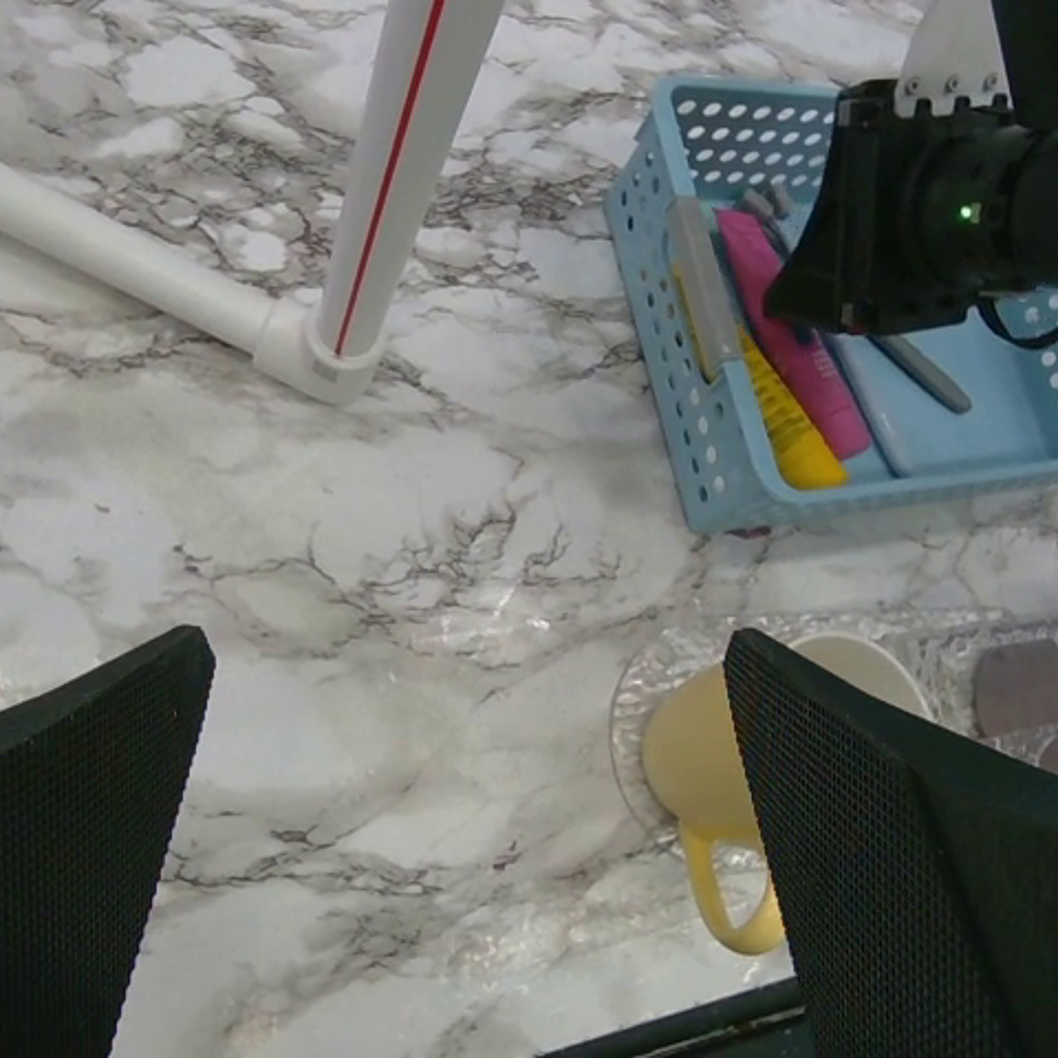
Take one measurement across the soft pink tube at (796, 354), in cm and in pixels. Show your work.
True span: about 15.1 cm
Endpoints: (721, 213), (851, 455)
Span in pixels = sqrt((851 - 721)^2 + (455 - 213)^2) = 275 px
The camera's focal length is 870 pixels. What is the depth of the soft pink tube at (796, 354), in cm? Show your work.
Distance = focal length * true span / span in pixels = 870 * 15.1 / 275 = 47.8 cm
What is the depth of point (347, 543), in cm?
37.3
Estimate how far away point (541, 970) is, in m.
0.352
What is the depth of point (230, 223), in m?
0.396
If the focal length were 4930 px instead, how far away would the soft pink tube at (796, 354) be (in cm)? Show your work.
Distance = focal length * true span / span in pixels = 4930 * 15.1 / 275 = 270.7 cm
